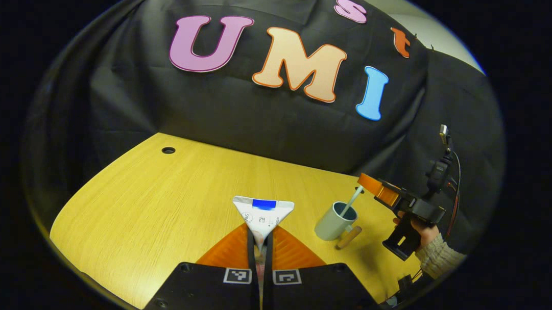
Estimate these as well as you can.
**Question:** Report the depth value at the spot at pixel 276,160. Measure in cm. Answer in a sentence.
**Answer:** The z-distance from the camera to the spot at pixel 276,160 is 74.7 cm.

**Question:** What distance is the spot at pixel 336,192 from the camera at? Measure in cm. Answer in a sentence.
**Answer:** From the viewpoint of this photo, the spot at pixel 336,192 is 63.5 cm away.

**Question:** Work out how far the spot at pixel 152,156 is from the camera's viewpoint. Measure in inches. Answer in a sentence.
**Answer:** From the viewpoint of this photo, the spot at pixel 152,156 is 17.9 in away.

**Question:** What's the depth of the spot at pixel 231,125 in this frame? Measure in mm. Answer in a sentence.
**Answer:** The distance from the camera to the spot at pixel 231,125 is 630 mm.

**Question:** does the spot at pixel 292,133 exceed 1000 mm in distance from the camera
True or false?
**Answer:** false

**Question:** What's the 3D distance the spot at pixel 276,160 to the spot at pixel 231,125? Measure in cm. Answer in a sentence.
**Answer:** Measured in 3D, the distance from the spot at pixel 276,160 to the spot at pixel 231,125 is 27.1 cm.

